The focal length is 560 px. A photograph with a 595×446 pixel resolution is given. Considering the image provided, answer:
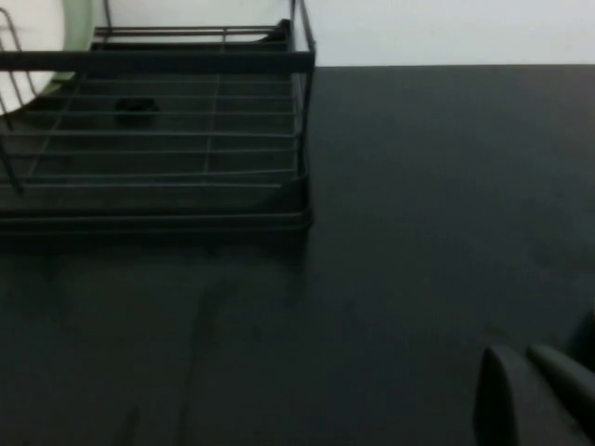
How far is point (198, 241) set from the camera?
0.408 metres

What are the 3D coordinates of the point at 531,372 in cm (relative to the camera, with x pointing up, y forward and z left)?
(-2.4, 10.1, -4.2)

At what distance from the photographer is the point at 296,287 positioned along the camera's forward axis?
1.230 feet

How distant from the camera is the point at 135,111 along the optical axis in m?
0.540

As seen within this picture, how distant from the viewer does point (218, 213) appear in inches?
16.76

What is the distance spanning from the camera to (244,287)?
1.226 feet

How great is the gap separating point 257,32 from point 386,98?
20.7 cm

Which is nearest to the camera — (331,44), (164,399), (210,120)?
(164,399)

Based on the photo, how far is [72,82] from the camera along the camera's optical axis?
581 millimetres

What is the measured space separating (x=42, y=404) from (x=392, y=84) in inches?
17.75

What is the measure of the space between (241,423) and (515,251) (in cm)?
23.1

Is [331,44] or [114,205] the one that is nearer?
[114,205]

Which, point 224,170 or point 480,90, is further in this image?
point 480,90

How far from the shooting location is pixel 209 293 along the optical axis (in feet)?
1.212

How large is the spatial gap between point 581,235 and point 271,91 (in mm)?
324

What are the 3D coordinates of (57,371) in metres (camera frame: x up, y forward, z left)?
(-0.077, 0.322, 0.135)

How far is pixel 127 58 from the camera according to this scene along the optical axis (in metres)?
0.351

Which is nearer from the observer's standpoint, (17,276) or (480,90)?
(17,276)

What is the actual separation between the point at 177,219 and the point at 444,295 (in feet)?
0.649

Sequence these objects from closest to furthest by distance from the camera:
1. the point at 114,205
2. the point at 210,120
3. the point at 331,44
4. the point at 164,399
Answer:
1. the point at 164,399
2. the point at 114,205
3. the point at 210,120
4. the point at 331,44

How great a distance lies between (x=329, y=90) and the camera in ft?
1.910

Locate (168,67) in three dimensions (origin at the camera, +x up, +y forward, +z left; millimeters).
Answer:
(106, 357, 80)

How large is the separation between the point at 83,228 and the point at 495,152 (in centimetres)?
34.7
